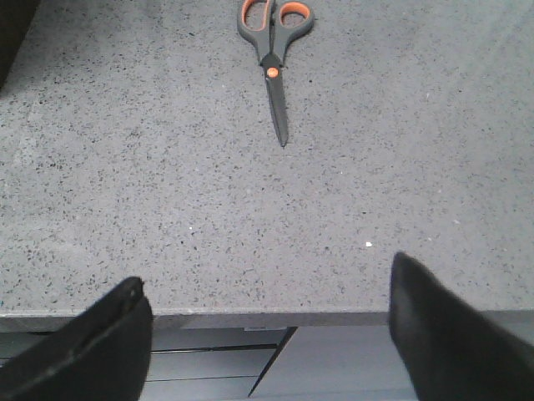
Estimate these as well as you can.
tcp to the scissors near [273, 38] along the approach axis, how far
approx. 13.3 in

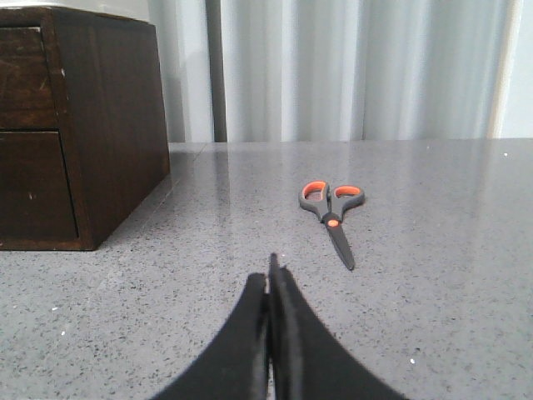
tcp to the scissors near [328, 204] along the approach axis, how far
approx. 13.2 in

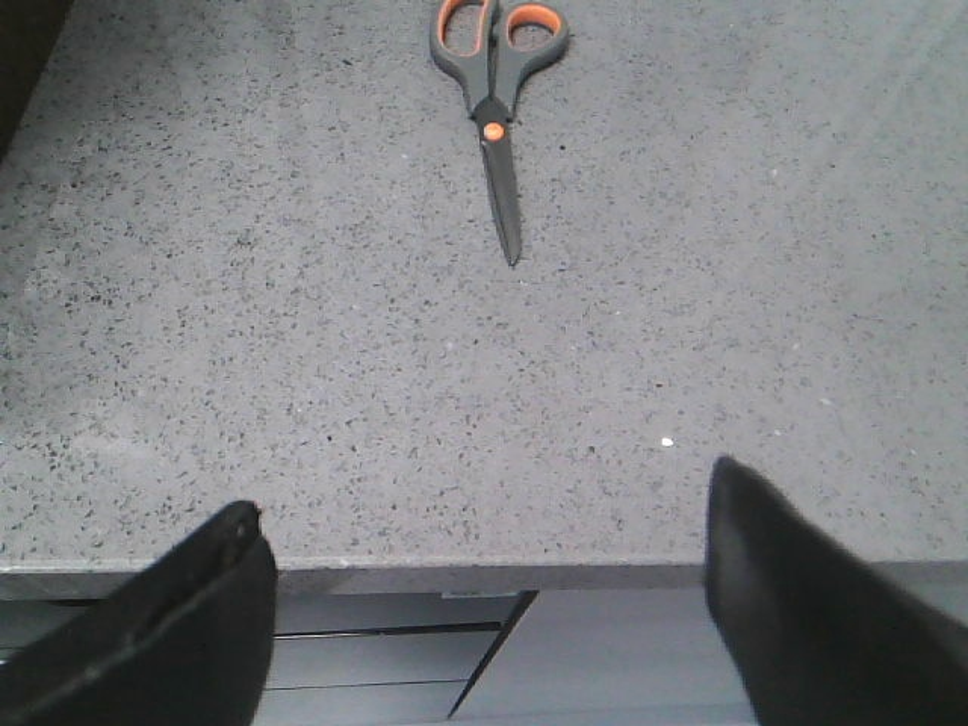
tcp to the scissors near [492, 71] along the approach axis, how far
approx. 13.2 in

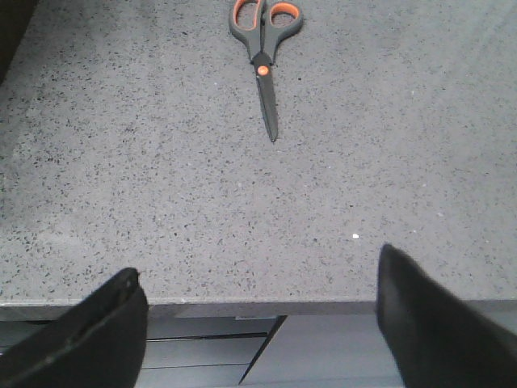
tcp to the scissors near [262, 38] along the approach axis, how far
approx. 13.2 in

